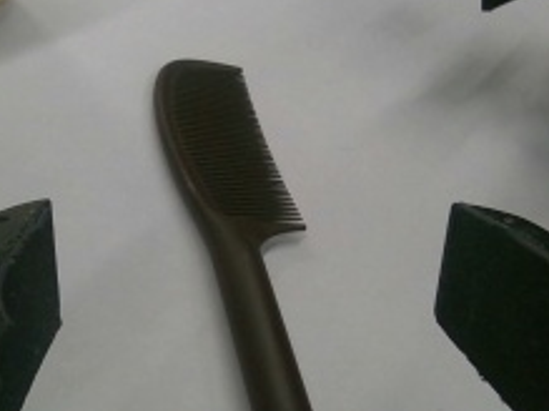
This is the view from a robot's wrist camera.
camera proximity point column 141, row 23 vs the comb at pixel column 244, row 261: The comb at pixel column 244, row 261.
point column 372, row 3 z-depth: 38.3 cm.
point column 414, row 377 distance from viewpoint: 21.8 cm.
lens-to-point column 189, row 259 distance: 21.0 cm.
